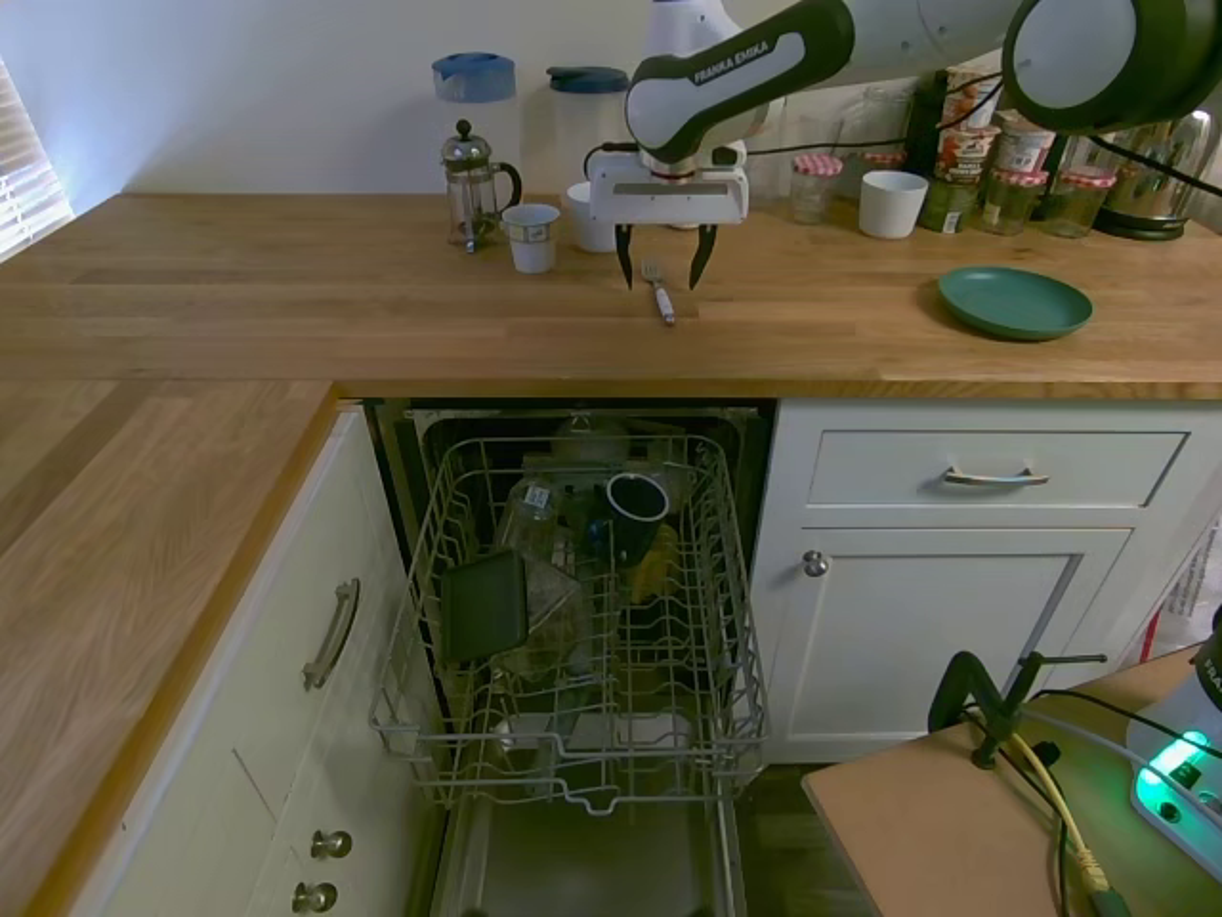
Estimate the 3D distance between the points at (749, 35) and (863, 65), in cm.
10.1
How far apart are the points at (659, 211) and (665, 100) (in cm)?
22.9
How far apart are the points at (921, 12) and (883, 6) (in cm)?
3.0
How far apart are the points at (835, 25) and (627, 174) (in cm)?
35.6
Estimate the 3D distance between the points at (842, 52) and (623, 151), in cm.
35.1
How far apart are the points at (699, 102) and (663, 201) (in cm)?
23.9
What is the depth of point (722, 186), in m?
0.930
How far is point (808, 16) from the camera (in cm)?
60.4
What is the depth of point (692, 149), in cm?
75.3
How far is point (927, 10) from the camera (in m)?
0.564
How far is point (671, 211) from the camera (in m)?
0.947
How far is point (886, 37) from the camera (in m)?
0.593
